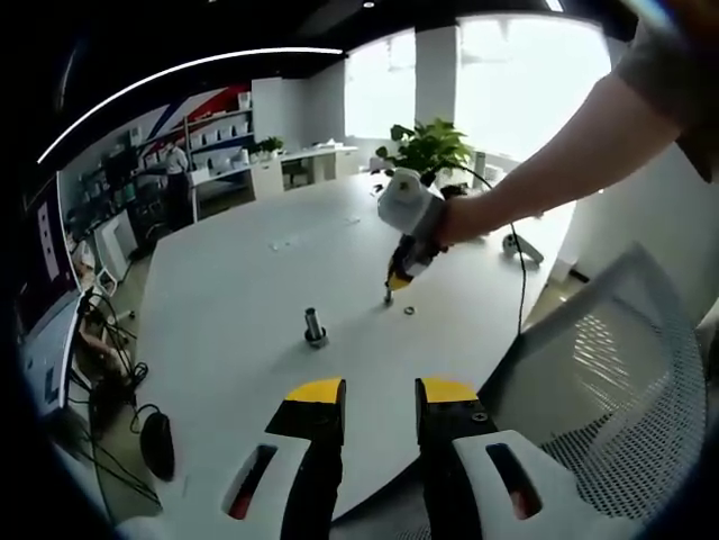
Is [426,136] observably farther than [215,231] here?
Yes

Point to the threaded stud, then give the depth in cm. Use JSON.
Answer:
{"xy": [315, 326], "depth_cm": 32.6}

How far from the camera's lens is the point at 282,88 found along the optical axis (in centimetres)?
388.0

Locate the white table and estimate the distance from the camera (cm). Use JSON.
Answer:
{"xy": [225, 293], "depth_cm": 44.3}

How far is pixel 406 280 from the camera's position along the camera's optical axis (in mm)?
358

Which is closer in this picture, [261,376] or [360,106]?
[261,376]

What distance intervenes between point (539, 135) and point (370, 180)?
6.331ft

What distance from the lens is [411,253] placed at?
0.322m

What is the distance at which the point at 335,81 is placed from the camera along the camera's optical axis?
3.534 m

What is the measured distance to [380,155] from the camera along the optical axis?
94.8 centimetres

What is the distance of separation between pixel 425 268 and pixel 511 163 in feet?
7.934

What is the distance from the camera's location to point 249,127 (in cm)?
393.6

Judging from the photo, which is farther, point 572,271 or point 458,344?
point 572,271

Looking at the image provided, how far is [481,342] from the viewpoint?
0.346 m

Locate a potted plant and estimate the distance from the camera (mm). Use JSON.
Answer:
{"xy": [428, 145], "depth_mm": 859}

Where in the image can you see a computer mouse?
[156,442]

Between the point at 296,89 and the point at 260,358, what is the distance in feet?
19.903

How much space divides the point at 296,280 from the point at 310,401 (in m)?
0.421

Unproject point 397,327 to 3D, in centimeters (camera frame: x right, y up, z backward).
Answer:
(3.0, -8.6, -37.8)

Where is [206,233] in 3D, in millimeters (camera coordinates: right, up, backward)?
(-654, 156, -725)

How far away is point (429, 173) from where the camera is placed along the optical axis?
271 mm
